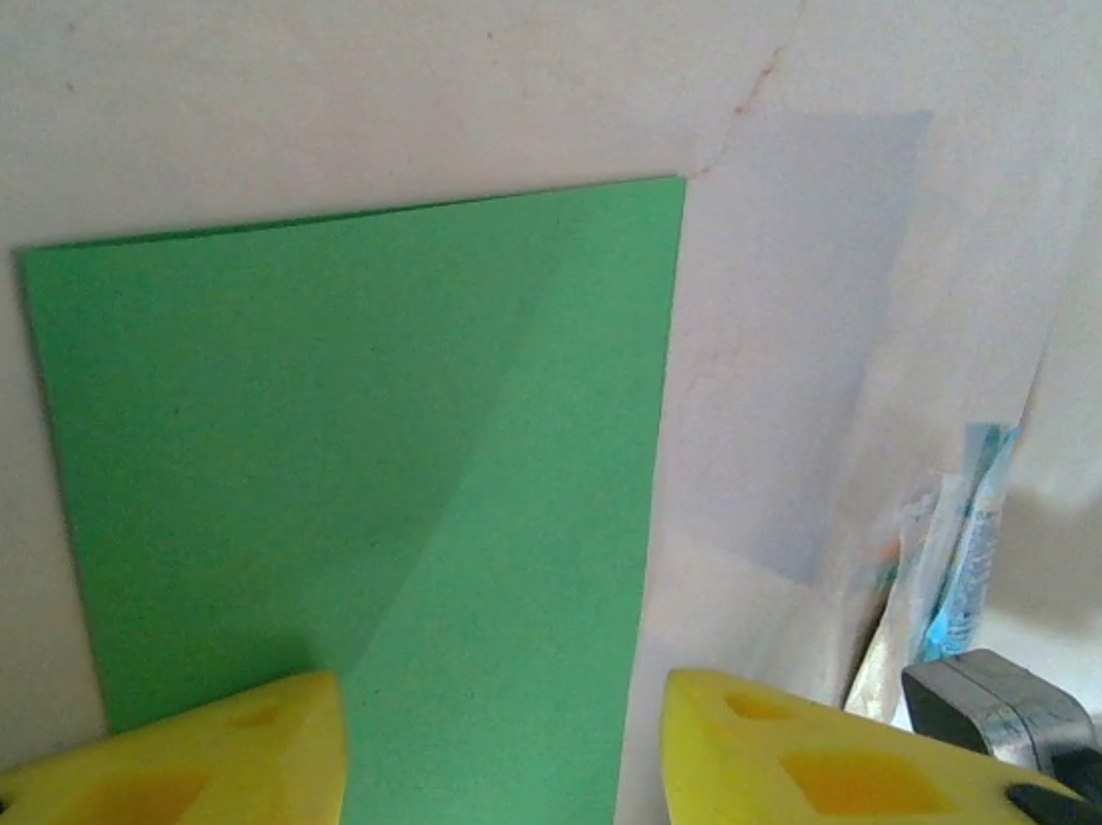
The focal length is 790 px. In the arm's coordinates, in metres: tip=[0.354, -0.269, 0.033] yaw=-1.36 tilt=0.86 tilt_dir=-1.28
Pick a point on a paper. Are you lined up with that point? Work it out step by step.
Paper: at (385, 459)
Going straight down, the gripper lands at: (401, 652)
Gap right in the image ≈ -0.001 m
Gap up in the image ≈ 0.029 m
Image right, in the arm's axes = (cos(yaw), sin(yaw)) = (cos(-1.36), sin(-1.36)) = (0.209, -0.978)
Image up, in the arm's axes = (-sin(yaw), cos(yaw)) = (0.978, 0.209)
Move = gap right × image right + gap up × image up = -0.001 × (0.209, -0.978) + 0.029 × (0.978, 0.209) = (0.028, 0.007) m
Target = tip + move = (0.354, -0.269) + (0.028, 0.007) = (0.382, -0.262) m
Length of the move = √(0.028² + 0.007²) = 0.029 m
Lined up (within 0.02 m)? 0.029 ≥ 0.02, so no
